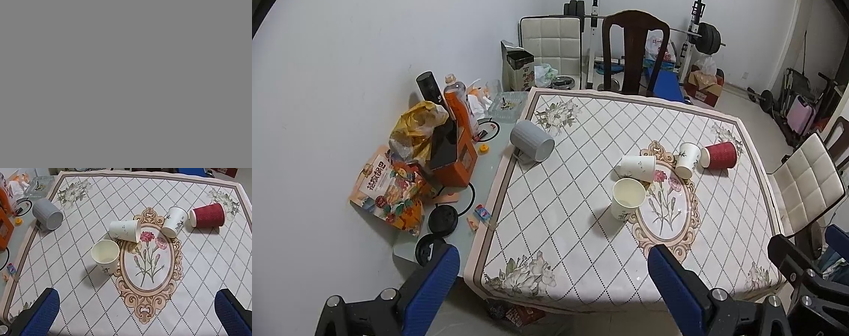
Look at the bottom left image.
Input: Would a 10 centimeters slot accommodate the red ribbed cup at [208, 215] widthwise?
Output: Yes
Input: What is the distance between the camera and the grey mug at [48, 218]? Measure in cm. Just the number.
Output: 57.4
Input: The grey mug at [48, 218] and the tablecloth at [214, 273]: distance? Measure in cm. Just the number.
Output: 56.5
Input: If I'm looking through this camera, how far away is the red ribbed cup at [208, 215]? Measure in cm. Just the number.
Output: 59.5
